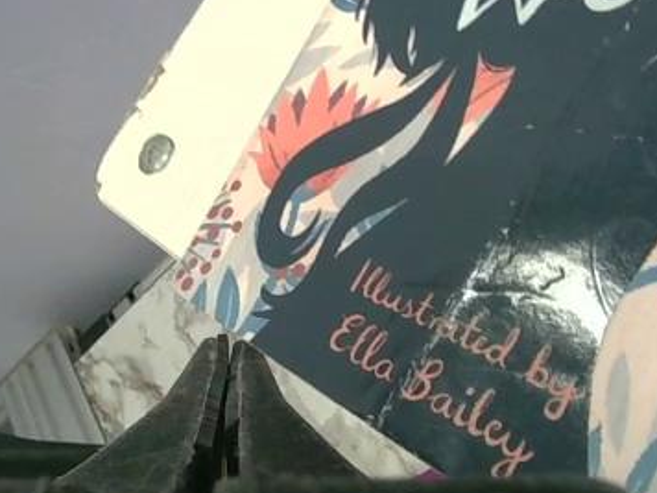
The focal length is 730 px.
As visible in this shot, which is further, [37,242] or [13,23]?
[37,242]

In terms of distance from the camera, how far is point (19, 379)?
2.282ft

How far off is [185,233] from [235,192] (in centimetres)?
2.4

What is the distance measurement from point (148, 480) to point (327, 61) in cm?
10.9

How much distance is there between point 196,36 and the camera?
0.205m

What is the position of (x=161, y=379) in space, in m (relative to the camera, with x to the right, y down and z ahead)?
(-0.146, 0.116, 0.617)

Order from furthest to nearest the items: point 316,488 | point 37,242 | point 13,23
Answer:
point 37,242
point 13,23
point 316,488

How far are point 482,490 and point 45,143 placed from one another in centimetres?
57.3

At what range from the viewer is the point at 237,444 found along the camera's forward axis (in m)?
0.088

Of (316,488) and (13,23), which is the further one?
(13,23)

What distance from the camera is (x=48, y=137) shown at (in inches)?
21.64

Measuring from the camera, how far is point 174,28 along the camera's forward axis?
550 millimetres

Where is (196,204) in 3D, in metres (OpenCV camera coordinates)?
(-0.034, -0.011, 0.181)

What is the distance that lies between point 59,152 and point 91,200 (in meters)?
0.063

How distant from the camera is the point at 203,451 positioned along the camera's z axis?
0.284 ft

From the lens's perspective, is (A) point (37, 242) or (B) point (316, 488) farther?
(A) point (37, 242)

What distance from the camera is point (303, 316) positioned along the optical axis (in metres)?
0.137

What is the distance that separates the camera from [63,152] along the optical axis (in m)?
0.567

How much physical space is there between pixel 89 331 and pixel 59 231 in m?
0.120

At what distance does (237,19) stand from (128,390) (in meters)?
0.497

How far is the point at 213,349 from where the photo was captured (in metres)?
0.135

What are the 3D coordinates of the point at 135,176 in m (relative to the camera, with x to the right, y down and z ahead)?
(-0.054, -0.019, 0.197)

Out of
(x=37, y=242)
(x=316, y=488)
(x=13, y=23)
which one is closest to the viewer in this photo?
(x=316, y=488)
